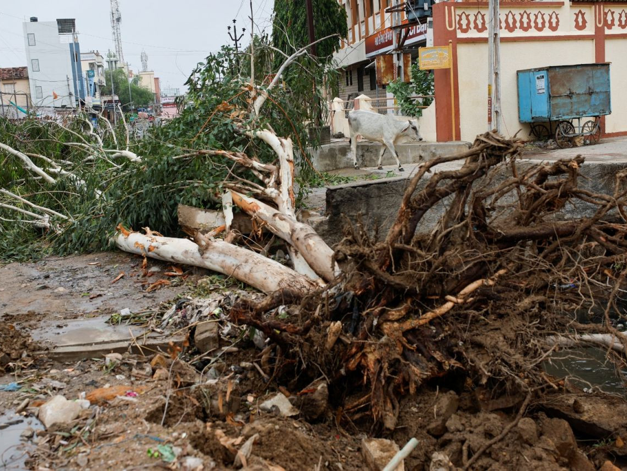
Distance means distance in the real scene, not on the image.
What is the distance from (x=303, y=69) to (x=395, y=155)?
2.80m

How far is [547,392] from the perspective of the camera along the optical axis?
450 centimetres

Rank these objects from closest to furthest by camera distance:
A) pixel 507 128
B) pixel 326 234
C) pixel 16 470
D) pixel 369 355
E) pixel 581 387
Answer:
pixel 16 470, pixel 369 355, pixel 581 387, pixel 326 234, pixel 507 128

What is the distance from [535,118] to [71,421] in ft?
39.2

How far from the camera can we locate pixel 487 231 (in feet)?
14.5

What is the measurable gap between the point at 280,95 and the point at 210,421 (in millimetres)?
5858

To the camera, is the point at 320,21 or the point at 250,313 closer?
the point at 250,313

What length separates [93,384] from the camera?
4.10m

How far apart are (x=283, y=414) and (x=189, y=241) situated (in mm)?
3088

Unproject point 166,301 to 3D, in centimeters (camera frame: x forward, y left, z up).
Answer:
(571, 132, -60)

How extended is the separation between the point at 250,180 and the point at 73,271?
2.30 m

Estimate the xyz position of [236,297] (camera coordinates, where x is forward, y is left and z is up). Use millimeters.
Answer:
(5337, 646, -520)

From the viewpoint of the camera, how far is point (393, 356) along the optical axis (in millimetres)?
4115

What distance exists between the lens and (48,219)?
29.2 feet

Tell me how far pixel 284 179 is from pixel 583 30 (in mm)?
10592

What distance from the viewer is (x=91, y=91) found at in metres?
63.3

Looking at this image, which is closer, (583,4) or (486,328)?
(486,328)

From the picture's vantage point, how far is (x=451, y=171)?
4.33m

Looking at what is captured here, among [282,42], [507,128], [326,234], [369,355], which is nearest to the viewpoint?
[369,355]

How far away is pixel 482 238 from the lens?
174 inches

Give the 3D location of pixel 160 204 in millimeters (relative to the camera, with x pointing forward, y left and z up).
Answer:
(7669, 1853, 380)

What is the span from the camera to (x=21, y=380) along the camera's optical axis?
4146mm

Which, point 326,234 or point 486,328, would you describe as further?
point 326,234
